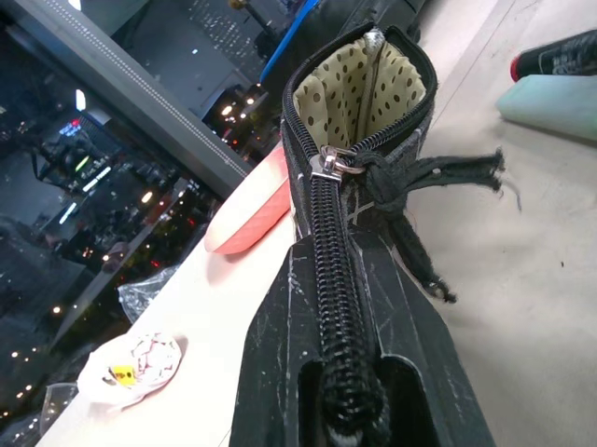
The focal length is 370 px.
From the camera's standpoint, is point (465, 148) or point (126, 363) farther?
point (126, 363)

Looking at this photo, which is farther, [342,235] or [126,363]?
[126,363]

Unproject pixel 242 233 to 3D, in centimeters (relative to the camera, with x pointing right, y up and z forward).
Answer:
(-5.7, -0.9, 38.4)

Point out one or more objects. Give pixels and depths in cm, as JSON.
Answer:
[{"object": "grid pouch", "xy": [359, 112], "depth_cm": 17.9}]

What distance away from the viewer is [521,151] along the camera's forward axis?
0.602 feet

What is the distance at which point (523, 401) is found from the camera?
0.359 feet

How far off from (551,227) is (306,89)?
0.112 metres

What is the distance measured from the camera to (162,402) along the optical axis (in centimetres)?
31.8

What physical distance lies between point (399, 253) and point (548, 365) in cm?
5.6

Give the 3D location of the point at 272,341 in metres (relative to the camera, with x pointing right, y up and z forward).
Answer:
(-0.004, -0.020, 0.063)

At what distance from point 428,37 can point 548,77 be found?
258mm

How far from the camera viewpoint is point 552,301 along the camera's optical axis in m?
0.124

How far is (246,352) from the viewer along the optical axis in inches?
2.47

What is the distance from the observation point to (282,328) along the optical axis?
0.064 metres

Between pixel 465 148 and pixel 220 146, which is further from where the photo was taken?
pixel 220 146

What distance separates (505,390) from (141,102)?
732mm

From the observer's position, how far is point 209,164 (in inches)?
31.71

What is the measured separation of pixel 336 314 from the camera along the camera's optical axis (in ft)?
0.207
